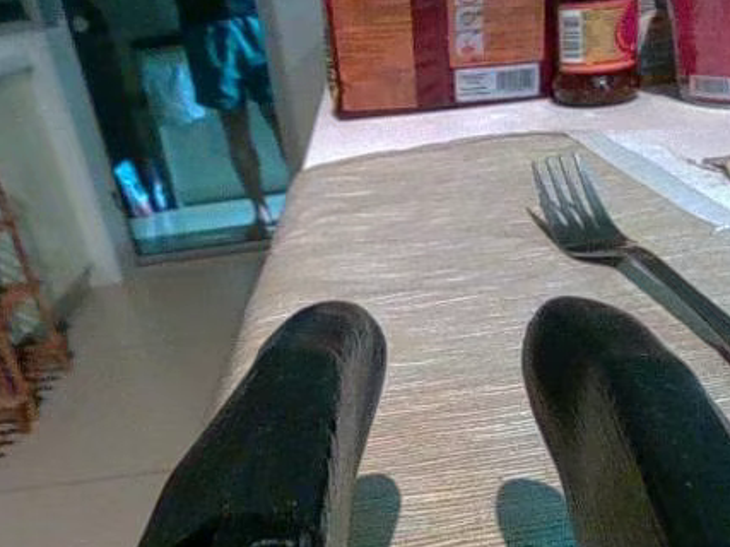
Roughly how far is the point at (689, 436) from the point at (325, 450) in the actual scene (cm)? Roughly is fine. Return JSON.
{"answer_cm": 3}
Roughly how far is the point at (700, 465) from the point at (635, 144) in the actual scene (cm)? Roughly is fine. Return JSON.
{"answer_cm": 35}
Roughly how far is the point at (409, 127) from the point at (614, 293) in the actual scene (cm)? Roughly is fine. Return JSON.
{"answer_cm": 30}
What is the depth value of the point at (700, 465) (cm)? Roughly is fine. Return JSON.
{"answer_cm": 6}
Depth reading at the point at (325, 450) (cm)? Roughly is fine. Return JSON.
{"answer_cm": 7}
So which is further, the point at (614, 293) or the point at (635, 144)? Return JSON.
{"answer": "point at (635, 144)"}
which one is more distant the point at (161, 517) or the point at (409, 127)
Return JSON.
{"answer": "point at (409, 127)"}
